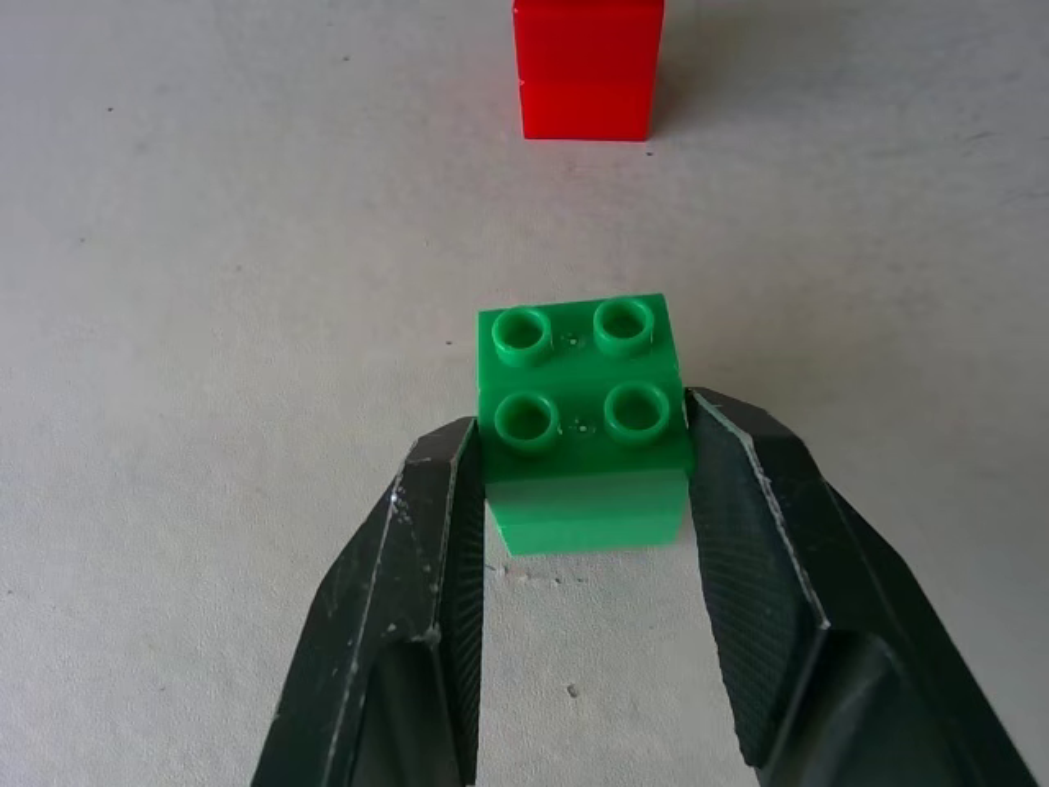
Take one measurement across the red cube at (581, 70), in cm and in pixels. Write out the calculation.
Actual span ≈ 3.1 cm
Edge pixels: (518, 70), (654, 70)
Apparent span = 654 - 518 = 136 px
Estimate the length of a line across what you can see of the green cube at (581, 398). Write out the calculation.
Actual span ≈ 4.2 cm
Edge pixels: (573, 303), (596, 548)
Apparent span = √((596 - 573)² + (548 - 303)²) = 246 px
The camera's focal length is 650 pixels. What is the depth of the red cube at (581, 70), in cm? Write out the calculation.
Depth = focal length × actual span / apparent span = 650 × 3.1 / 136 = 14.8 cm
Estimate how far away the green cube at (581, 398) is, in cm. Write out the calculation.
Depth = focal length × actual span / apparent span = 650 × 4.2 / 246 = 11.1 cm
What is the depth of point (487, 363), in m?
0.111
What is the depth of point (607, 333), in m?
0.101
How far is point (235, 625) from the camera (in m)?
0.125
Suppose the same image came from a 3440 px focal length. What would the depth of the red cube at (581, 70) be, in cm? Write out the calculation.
Depth = focal length × actual span / apparent span = 3440 × 3.1 / 136 = 78.4 cm
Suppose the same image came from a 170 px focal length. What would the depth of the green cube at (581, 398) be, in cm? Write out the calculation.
Depth = focal length × actual span / apparent span = 170 × 4.2 / 246 = 2.9 cm
